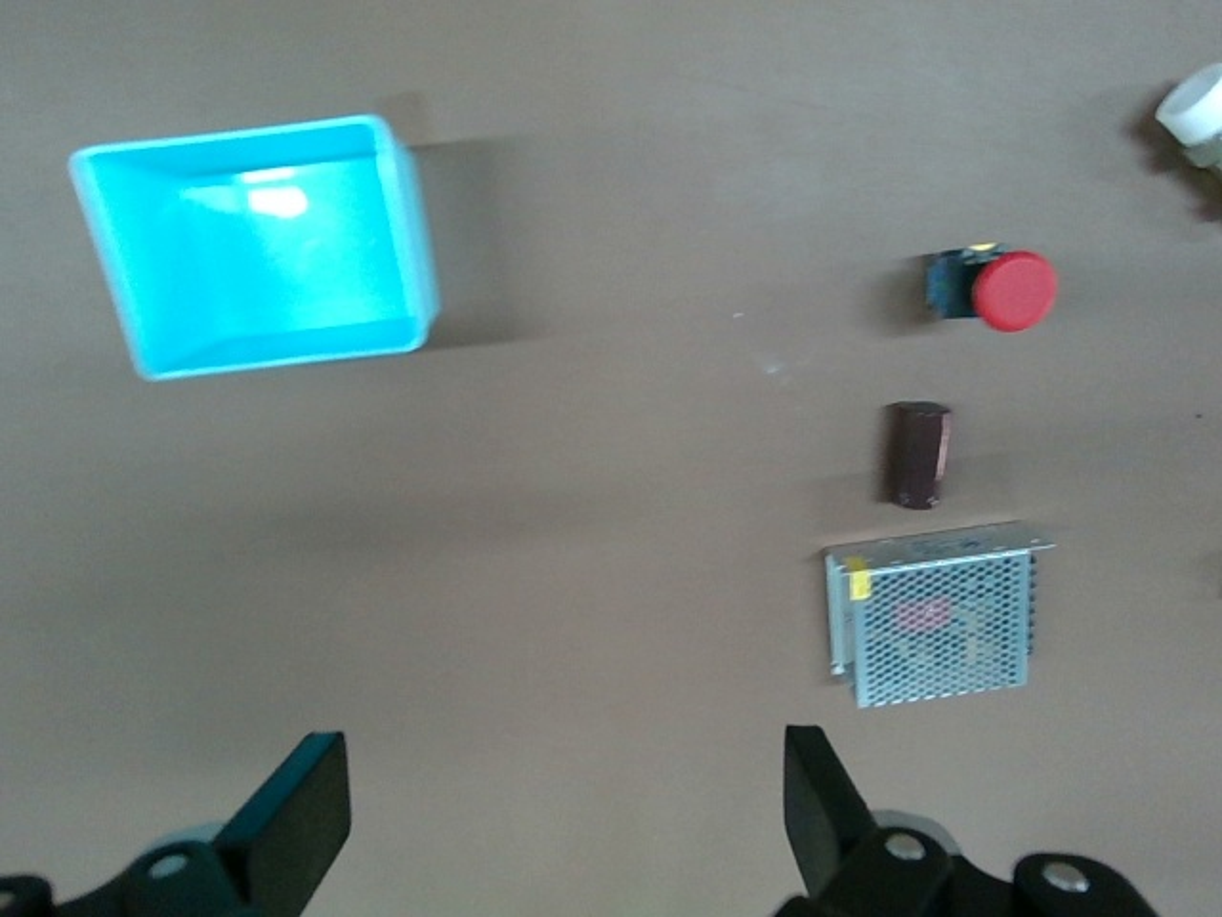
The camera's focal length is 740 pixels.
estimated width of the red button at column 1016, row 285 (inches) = 1.6
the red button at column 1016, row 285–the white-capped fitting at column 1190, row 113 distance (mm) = 145
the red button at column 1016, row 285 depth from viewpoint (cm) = 35.8
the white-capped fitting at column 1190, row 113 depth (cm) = 38.5
